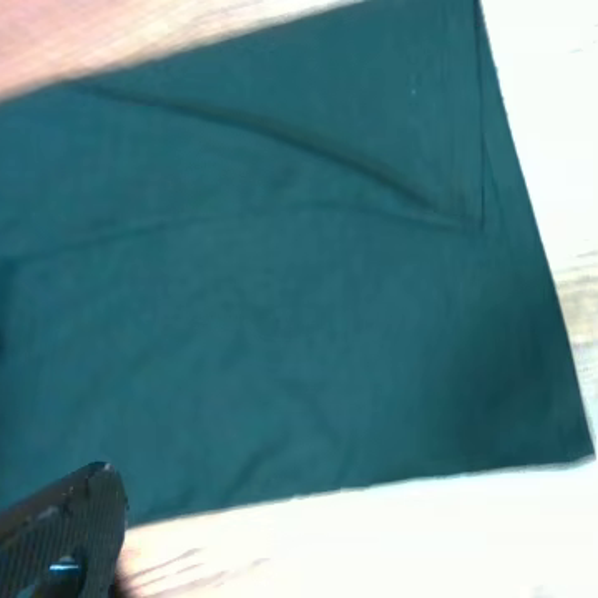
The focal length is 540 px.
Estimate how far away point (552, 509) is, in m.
0.369
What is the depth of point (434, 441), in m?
0.381
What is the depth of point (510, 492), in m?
0.374
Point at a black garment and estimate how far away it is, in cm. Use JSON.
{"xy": [201, 284], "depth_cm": 40.3}
